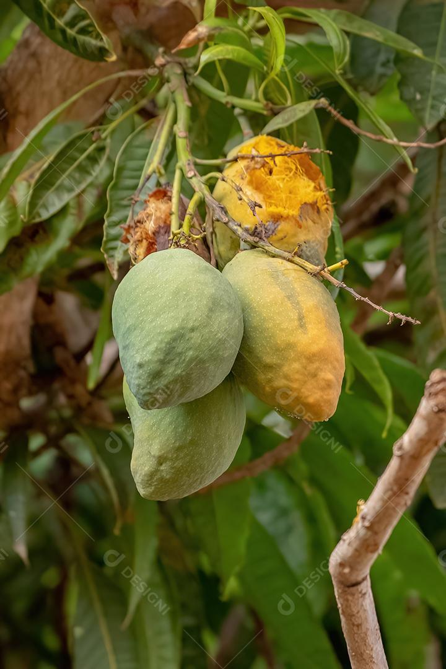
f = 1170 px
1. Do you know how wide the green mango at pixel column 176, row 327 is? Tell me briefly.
I'd say 7.4 cm.
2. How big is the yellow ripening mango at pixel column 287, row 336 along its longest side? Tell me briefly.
around 10.9 cm
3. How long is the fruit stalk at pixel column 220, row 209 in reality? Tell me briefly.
Maybe 22.8 cm.
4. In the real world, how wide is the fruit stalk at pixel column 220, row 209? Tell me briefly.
I'd put it at 0.7 cm.
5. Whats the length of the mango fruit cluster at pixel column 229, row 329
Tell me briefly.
That's around 22.5 cm.
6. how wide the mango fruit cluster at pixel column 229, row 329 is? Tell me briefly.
Somewhere near 14.2 cm.
